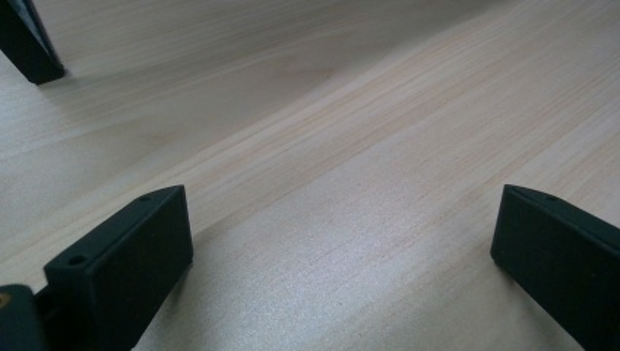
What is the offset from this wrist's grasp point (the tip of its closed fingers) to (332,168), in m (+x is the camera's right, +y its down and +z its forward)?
(0.001, -0.011, 0.039)

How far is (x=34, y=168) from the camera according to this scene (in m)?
0.159

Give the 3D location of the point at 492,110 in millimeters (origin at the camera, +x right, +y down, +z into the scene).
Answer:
(101, -36, 176)

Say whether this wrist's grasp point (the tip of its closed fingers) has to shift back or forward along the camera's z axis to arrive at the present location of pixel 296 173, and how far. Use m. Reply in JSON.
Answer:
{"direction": "forward", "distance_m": 0.038}

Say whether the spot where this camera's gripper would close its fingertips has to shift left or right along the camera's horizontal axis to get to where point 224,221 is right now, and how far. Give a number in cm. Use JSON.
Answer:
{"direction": "left", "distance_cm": 4.6}

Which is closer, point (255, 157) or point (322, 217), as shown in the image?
point (322, 217)

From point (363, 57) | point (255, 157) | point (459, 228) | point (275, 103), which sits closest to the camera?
point (459, 228)

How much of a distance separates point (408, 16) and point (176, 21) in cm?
18.4

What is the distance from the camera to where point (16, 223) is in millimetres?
139

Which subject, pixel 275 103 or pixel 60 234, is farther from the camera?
pixel 275 103

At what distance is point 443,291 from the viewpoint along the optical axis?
4.55 inches

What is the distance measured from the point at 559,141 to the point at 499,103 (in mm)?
36

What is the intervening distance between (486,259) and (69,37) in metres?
0.314

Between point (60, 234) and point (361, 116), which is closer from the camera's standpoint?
point (60, 234)

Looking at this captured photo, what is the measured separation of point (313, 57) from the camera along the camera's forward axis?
0.213 meters

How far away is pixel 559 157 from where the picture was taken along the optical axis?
0.153 meters

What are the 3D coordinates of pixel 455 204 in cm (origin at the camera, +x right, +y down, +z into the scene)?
(6.4, 1.2, 13.9)

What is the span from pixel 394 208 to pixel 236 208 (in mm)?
69

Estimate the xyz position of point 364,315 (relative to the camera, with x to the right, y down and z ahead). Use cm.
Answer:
(1.9, 4.9, 11.1)

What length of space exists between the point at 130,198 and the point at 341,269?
0.101 metres

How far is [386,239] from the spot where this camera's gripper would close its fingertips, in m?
0.033

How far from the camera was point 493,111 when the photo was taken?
0.174 metres

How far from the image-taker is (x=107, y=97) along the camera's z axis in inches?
7.64

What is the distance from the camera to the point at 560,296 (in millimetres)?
75

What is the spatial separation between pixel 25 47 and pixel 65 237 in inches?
5.20

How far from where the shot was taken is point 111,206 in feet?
0.470

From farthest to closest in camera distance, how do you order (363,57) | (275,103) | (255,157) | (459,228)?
(363,57), (275,103), (255,157), (459,228)
